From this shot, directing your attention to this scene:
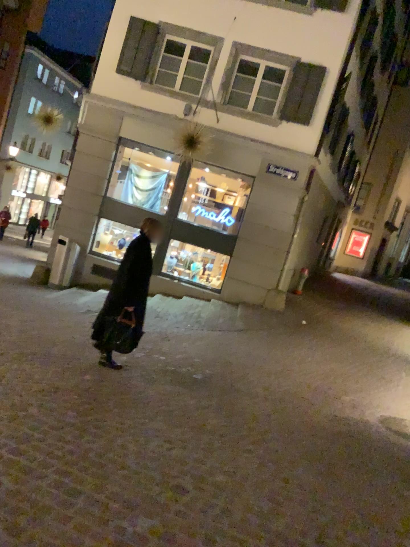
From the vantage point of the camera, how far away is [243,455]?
3.19 meters

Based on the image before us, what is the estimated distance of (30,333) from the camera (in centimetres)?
493

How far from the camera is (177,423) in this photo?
3494mm

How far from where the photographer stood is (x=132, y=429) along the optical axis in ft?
10.5

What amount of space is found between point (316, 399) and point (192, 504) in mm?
2767

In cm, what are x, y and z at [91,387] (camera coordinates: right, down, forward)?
(-95, 101, 385)

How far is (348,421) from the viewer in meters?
4.48

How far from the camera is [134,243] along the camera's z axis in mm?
4383

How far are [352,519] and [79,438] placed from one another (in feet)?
5.69

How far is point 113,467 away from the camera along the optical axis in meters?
2.62

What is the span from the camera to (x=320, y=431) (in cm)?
400

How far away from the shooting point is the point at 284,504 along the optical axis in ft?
8.75

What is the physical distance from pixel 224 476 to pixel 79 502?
0.96 meters

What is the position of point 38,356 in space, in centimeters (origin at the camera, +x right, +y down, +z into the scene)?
(-157, 84, 430)

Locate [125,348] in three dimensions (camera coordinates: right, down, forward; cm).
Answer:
(-78, 80, 453)
